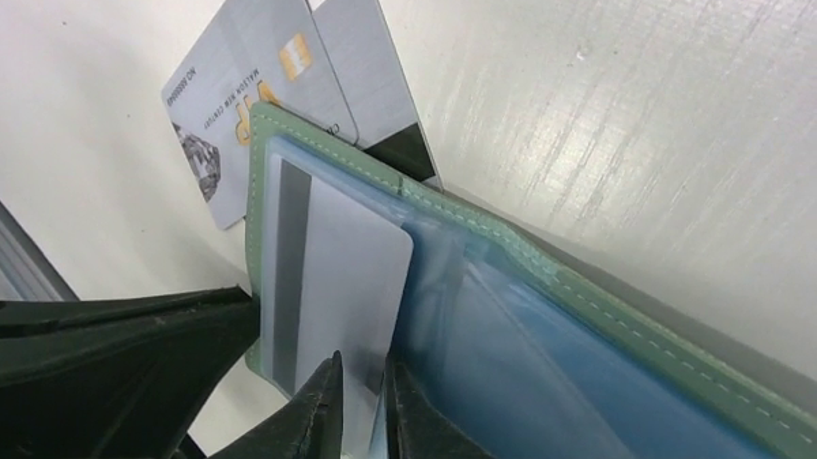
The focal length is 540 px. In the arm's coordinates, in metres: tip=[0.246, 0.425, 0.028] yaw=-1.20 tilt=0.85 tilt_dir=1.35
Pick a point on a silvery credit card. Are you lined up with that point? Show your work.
Silvery credit card: at (259, 51)
Going straight down, the gripper lands at: (371, 364)
Gap right in the picture: about -0.044 m
Gap up in the picture: about 0.081 m
Picture right, in the arm's axes = (cos(yaw), sin(yaw)) = (cos(-1.20), sin(-1.20)) = (0.362, -0.932)
Picture up, in the arm's axes = (-sin(yaw), cos(yaw)) = (0.932, 0.362)
Move = gap right * picture right + gap up * picture up = -0.044 * (0.362, -0.932) + 0.081 * (0.932, 0.362) = (0.060, 0.070) m
Target = tip + move = (0.246, 0.425) + (0.060, 0.070) = (0.306, 0.495) m
Distance to move = sqrt(0.060^2 + 0.070^2) = 0.092 m
Lined up (within 0.02 m)? 0.092 >= 0.02, so no
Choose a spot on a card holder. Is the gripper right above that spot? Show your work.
Card holder: at (554, 373)
Going straight down, the gripper lands at: (371, 364)
Gap right in the picture: about 0.053 m
Gap up in the picture: about 0.019 m
Picture right, in the arm's axes = (cos(yaw), sin(yaw)) = (cos(-1.20), sin(-1.20)) = (0.362, -0.932)
Picture up, in the arm's axes = (-sin(yaw), cos(yaw)) = (0.932, 0.362)
Move = gap right * picture right + gap up * picture up = 0.053 * (0.362, -0.932) + 0.019 * (0.932, 0.362) = (0.037, -0.043) m
Target = tip + move = (0.246, 0.425) + (0.037, -0.043) = (0.283, 0.382) m
Distance to move = sqrt(0.037^2 + (-0.043)^2) = 0.057 m
Lined up (within 0.02 m)? 0.057 >= 0.02, so no
